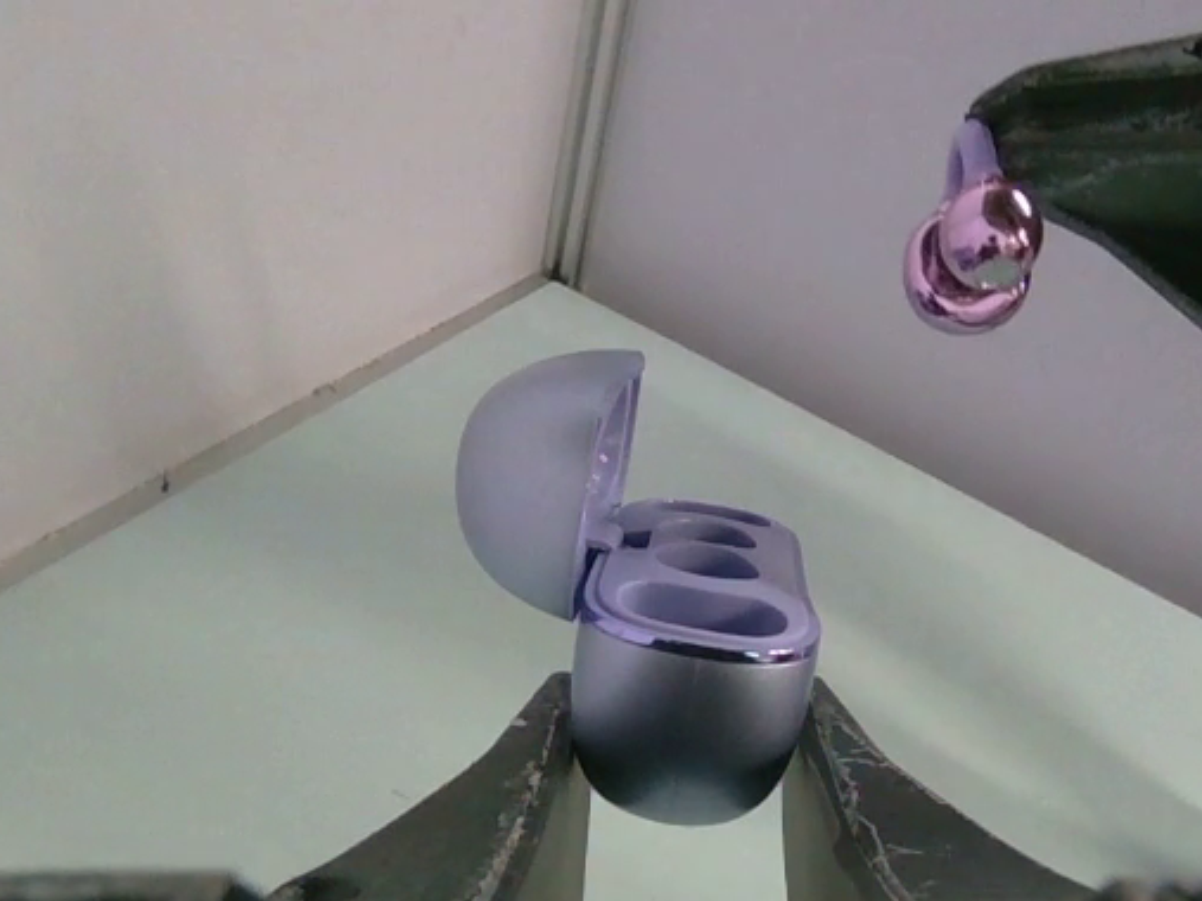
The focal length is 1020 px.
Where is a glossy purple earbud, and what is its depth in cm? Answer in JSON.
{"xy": [975, 247], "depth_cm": 12.9}
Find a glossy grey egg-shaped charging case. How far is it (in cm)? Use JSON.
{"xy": [667, 574], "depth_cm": 11.4}
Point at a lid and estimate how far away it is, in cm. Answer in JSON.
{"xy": [541, 461], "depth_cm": 11.5}
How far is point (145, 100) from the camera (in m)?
0.495
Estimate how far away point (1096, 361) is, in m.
0.761
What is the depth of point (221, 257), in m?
0.586
